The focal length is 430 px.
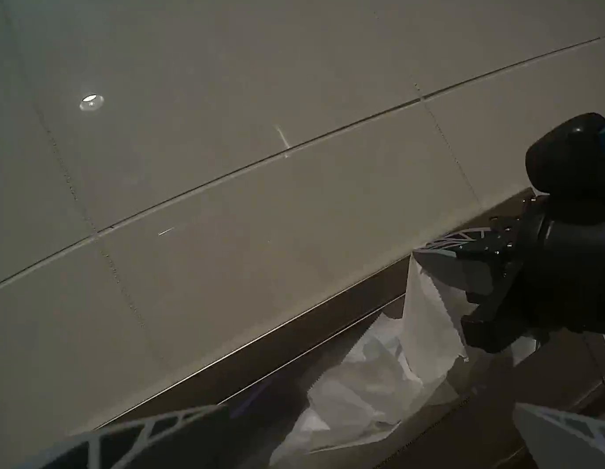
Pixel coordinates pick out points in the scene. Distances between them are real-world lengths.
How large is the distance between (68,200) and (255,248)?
0.138m

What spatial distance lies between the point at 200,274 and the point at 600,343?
14.88 inches

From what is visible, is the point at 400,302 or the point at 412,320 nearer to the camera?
the point at 412,320

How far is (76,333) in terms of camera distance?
11.69 inches

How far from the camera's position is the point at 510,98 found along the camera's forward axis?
1.375ft

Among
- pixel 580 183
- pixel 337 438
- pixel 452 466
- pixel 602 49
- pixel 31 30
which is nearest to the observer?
pixel 580 183

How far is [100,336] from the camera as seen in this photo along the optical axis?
0.982 feet

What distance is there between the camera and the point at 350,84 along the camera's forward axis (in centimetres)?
38.4

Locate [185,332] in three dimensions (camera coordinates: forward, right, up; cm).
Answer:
(31.1, -8.5, -6.9)

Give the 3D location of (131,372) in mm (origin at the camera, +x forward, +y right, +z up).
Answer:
(297, -121, -95)

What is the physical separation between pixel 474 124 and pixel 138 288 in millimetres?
329

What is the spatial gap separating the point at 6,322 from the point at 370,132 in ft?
1.034

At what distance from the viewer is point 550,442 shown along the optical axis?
3.14 inches

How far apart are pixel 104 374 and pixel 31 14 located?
0.295 meters

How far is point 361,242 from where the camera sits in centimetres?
35.2

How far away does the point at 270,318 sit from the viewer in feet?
1.063

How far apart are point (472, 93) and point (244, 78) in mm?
216

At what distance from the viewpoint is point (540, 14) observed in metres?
0.458

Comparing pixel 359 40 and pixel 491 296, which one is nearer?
pixel 491 296

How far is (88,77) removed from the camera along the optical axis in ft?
1.121

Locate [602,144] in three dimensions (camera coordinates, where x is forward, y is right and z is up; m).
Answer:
(0.175, 0.134, 0.044)

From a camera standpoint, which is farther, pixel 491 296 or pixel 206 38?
pixel 206 38

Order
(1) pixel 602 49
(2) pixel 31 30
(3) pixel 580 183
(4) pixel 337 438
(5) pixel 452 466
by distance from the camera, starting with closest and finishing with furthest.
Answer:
(3) pixel 580 183 < (4) pixel 337 438 < (5) pixel 452 466 < (2) pixel 31 30 < (1) pixel 602 49
